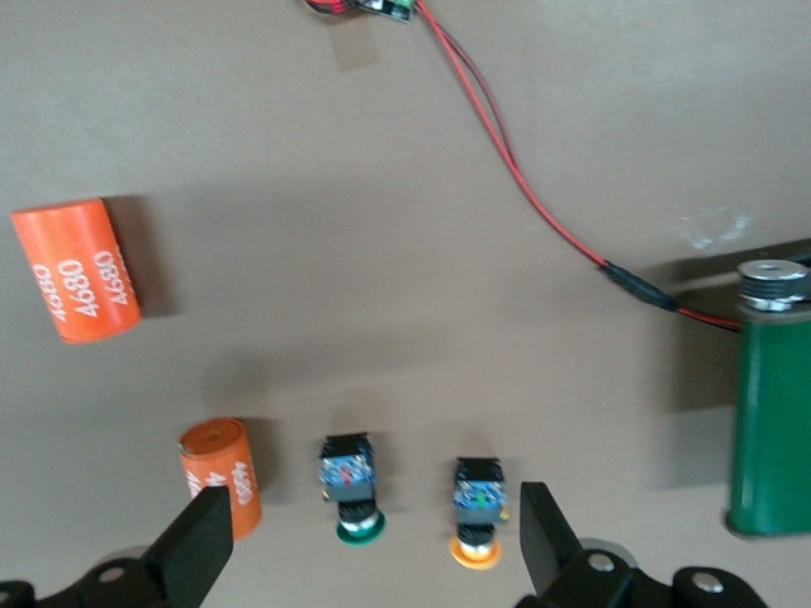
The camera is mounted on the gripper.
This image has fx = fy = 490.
The maximum extent of the orange cylinder @ x=69, y=241 is roughly 80 millimetres.
The range from the camera to the orange cylinder @ x=69, y=241 is 279 millimetres.
